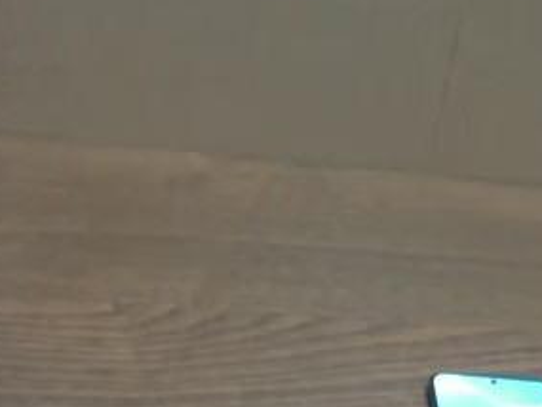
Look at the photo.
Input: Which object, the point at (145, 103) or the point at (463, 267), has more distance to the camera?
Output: The point at (145, 103)
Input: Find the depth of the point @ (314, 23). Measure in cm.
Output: 56.7 cm
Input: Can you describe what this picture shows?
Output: A blurry view of a brown wood-grain surface with a plain greyish area above it and part of a device with a bright screen at the edge.
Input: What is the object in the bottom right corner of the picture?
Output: It looks like the top of a smartphone with its screen lit up.
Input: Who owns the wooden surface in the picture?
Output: The photo can't tell me that.
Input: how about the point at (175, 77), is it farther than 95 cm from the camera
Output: No
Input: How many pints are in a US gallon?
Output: Eight pints.
